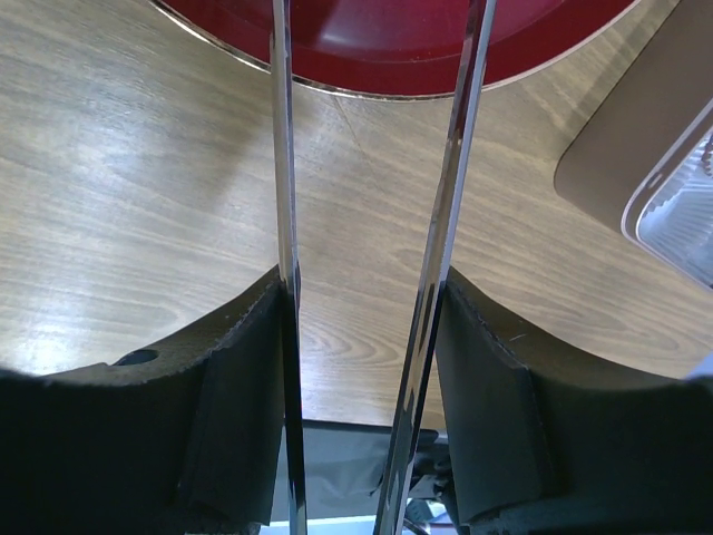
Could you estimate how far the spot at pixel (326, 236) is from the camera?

0.227 meters

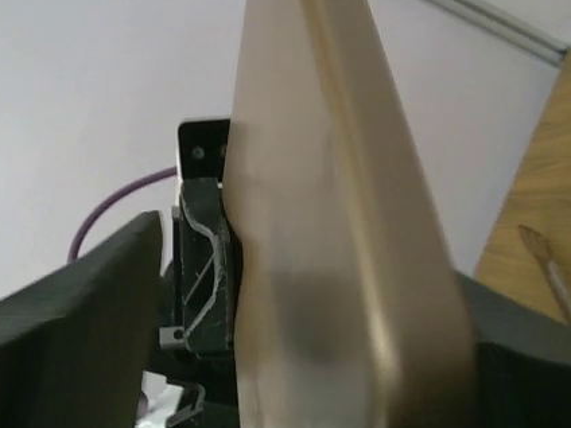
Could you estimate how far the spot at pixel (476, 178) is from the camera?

0.879 meters

